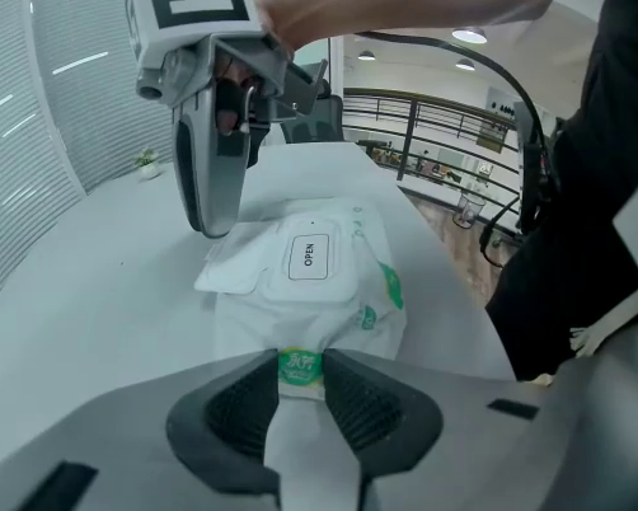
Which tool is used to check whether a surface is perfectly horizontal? A spirit level
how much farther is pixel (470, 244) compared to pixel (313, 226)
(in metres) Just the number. 1.282
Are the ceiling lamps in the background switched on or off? Switched on
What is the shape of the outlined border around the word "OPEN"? A rounded rectangle
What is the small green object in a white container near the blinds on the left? A potted plant
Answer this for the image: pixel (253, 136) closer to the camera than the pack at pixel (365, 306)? No
